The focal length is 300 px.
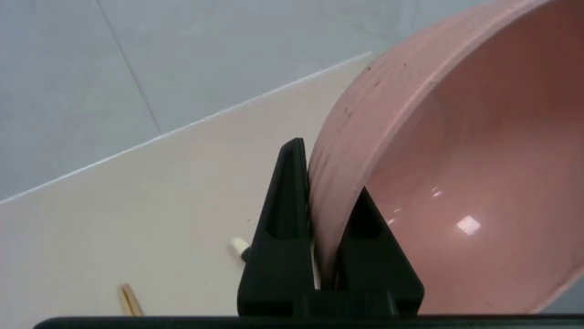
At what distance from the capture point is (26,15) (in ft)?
1.461

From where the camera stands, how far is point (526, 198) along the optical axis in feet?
0.475

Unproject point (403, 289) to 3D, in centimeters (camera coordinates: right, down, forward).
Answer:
(2.5, 2.7, 6.5)

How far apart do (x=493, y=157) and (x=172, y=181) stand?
0.549m

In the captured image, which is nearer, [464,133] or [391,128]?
[391,128]

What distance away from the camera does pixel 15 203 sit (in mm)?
553

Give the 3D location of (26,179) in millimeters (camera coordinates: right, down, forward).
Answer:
(-499, 23, 558)

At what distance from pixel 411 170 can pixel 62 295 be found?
1.651 ft

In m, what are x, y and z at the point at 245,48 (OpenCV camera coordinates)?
(-0.102, -0.265, 0.668)

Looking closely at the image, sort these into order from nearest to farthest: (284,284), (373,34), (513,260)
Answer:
(284,284) → (513,260) → (373,34)

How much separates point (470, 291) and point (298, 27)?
700 mm

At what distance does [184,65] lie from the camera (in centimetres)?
61.2

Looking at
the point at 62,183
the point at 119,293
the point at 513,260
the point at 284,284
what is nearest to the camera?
the point at 284,284

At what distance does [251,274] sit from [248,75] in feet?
2.263

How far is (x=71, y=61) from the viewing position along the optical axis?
50.3cm

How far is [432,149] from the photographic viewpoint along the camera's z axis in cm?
14.7

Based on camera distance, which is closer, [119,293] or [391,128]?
[391,128]

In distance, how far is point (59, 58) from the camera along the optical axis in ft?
1.610

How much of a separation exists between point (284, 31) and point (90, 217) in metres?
0.558

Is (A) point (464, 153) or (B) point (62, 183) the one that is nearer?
(A) point (464, 153)

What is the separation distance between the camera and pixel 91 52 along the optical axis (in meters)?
0.512

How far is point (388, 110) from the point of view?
0.225ft

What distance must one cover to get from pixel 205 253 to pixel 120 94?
358mm
